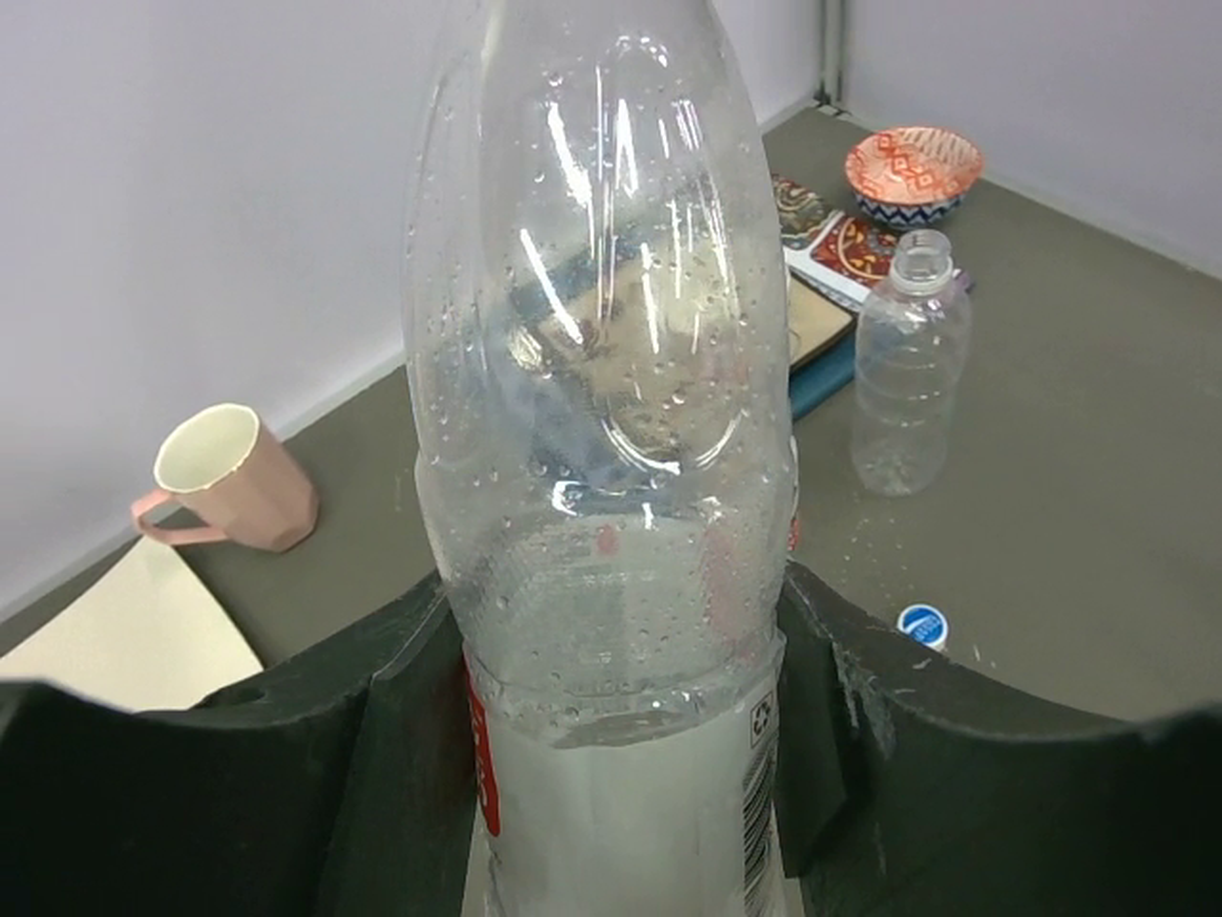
[request] With y pointing up, when moving the mouse from the bottle at 913,325 to the blue cap at 923,621, is the vertical offset positive or negative?
[reply] Negative
[request] Would lifting the bottle at 913,325 straight up in the picture leave it on the left side of the image?
[reply] No
